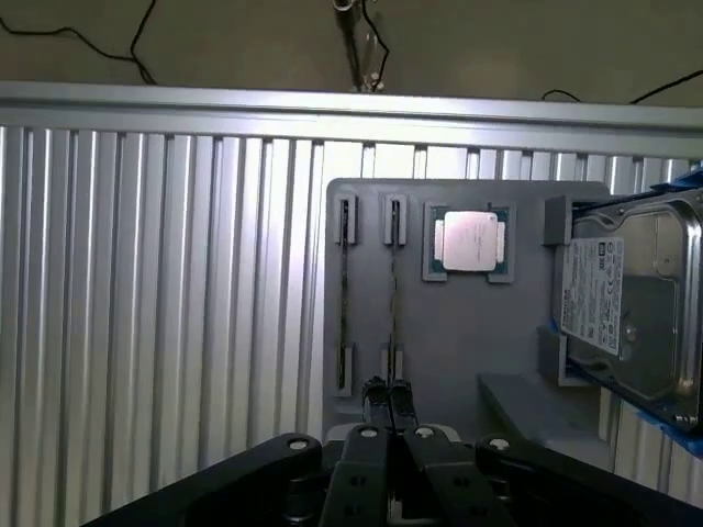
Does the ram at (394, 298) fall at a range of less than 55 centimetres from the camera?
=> Yep.
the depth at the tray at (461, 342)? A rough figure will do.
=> 32 centimetres.
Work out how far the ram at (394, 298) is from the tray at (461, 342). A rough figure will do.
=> 6 centimetres.
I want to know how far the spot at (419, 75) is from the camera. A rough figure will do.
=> 115 centimetres.
